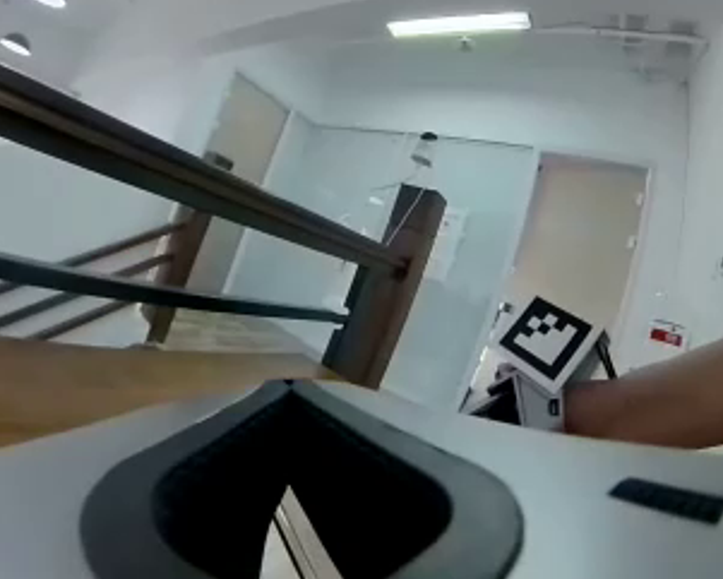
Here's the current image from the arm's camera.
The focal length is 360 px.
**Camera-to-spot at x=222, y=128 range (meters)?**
Estimated at 3.06 m.

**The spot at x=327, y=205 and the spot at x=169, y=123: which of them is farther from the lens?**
The spot at x=327, y=205 is more distant.

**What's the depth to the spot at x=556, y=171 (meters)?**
Maybe 2.95 m.

